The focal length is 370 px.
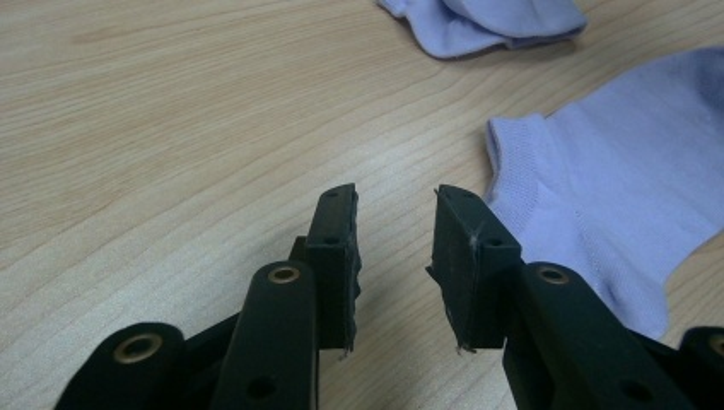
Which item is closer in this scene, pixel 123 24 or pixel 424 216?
pixel 424 216

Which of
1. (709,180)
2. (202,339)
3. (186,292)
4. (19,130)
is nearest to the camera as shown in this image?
(202,339)

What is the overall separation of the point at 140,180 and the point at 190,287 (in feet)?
0.158

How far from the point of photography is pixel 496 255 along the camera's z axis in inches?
2.96

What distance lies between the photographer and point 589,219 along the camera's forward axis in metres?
0.148

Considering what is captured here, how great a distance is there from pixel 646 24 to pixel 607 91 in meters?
0.086

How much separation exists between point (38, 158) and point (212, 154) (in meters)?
0.063

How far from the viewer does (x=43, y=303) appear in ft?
0.373

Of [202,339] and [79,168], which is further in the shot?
[79,168]

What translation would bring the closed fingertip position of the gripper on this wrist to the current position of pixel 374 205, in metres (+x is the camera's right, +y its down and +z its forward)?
(-0.005, -0.006, 0.032)

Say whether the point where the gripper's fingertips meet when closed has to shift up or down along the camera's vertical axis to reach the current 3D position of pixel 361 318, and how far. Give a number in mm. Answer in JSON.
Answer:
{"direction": "down", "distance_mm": 31}

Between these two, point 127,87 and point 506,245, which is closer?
point 506,245

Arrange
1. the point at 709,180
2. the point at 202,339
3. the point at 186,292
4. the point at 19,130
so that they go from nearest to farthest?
1. the point at 202,339
2. the point at 186,292
3. the point at 19,130
4. the point at 709,180

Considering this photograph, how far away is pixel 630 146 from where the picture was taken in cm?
17.3

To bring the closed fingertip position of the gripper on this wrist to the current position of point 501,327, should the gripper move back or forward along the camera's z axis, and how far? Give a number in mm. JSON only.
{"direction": "back", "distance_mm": 33}

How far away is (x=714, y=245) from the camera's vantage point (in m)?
0.154

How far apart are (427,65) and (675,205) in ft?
0.419

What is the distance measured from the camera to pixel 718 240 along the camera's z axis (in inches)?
6.14

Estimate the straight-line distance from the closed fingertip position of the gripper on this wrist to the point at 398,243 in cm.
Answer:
2.7

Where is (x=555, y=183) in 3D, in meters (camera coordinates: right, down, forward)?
(0.081, -0.009, 0.153)

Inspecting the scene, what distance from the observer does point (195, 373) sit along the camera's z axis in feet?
0.203

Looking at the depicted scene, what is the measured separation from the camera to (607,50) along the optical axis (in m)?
0.214

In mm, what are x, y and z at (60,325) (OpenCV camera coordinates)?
(-91, 37, 111)

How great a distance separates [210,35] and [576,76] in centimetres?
19.2

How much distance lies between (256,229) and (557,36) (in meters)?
0.197

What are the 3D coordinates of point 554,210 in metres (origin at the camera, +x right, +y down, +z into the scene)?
(0.077, 0.003, 0.146)

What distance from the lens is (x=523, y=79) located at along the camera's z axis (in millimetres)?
192
